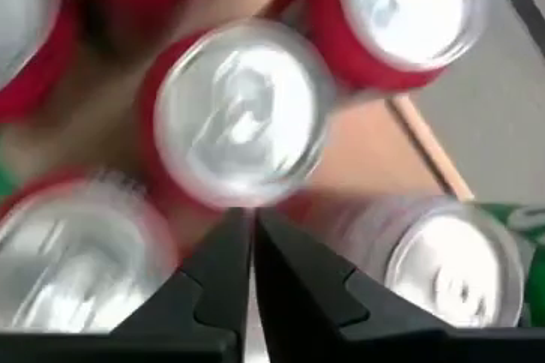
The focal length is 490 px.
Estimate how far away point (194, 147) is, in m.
0.146
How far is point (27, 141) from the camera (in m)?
0.251
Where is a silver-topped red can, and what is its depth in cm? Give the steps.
Pixel: (234, 99)
Edge pixels: (141, 127), (330, 103)
Size in the image = √((330 - 141)² + (127 - 103)²) = 191 px
Real size ≈ 6.0 cm
Depth = focal length × real size / size in the image = 490 × 6.0 / 191 = 15.4 cm
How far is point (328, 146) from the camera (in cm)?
29.1
